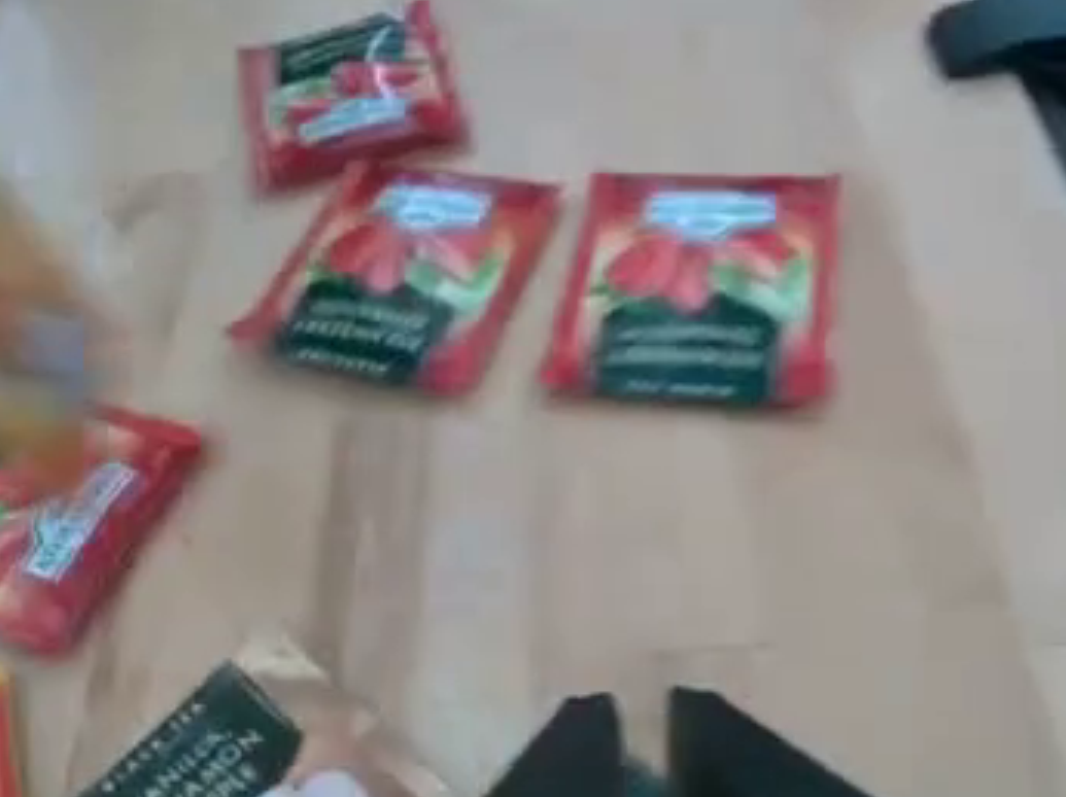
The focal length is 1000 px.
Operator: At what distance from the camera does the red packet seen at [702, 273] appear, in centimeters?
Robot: 23.9 cm
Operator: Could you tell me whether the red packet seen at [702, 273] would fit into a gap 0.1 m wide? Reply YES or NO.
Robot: YES
